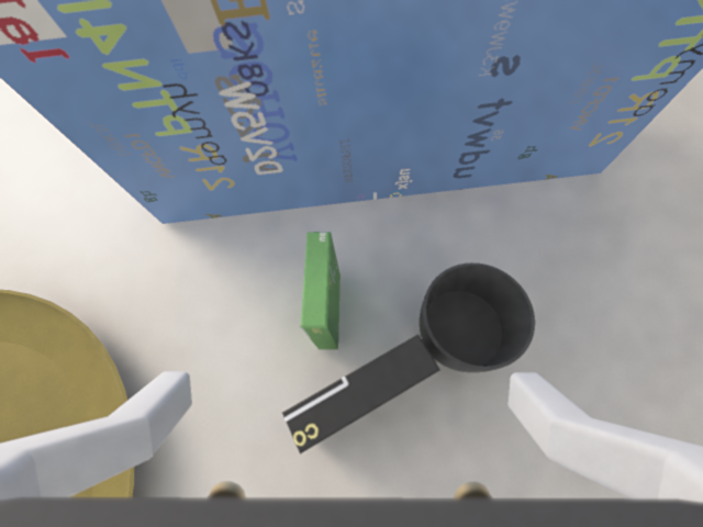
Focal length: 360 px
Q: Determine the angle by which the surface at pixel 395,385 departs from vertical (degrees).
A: 89°
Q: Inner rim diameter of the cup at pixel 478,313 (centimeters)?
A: 4.3 cm
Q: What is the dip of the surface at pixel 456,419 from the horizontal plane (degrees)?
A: 0°
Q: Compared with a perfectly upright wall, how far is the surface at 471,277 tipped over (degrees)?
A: 3°
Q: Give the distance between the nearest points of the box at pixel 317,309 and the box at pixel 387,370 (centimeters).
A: 1.7 cm
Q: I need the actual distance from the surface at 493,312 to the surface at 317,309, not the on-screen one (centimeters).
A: 9.4 cm
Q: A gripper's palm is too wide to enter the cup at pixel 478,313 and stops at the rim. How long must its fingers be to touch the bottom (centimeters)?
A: 2.9 cm
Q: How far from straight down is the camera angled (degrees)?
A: 23°
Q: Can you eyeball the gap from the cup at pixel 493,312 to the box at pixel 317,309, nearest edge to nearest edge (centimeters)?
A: 3.8 cm
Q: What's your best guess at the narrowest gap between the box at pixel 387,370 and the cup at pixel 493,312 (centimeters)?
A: 0.5 cm
